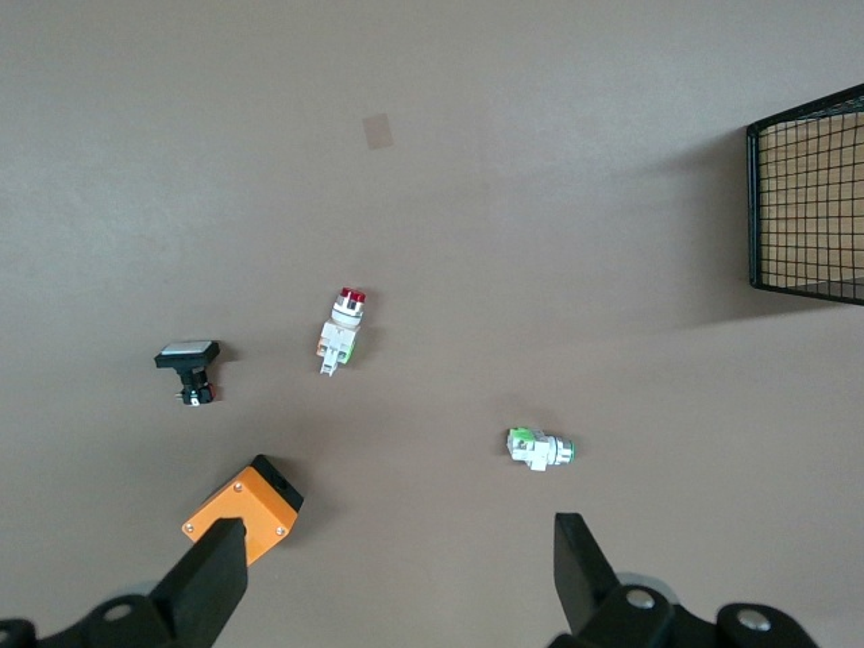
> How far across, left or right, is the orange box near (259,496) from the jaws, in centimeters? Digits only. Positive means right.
-15.6
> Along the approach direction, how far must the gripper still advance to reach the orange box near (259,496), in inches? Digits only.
12.4
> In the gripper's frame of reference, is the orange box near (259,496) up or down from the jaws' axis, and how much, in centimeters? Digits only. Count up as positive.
-12.2
